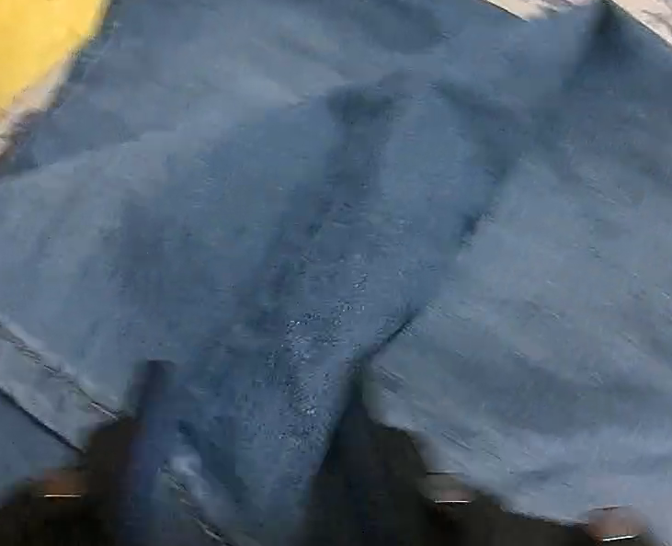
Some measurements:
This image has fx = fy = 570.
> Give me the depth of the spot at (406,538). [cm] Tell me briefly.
The spot at (406,538) has a depth from the camera of 7.4 cm.
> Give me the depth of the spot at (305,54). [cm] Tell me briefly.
The spot at (305,54) has a depth from the camera of 16.9 cm.
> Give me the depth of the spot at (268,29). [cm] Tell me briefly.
The spot at (268,29) has a depth from the camera of 17.6 cm.
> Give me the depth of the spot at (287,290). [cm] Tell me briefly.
The spot at (287,290) has a depth from the camera of 12.6 cm.
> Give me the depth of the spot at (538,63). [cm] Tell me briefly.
The spot at (538,63) has a depth from the camera of 14.7 cm.
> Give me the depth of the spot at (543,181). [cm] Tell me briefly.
The spot at (543,181) has a depth from the camera of 14.1 cm.
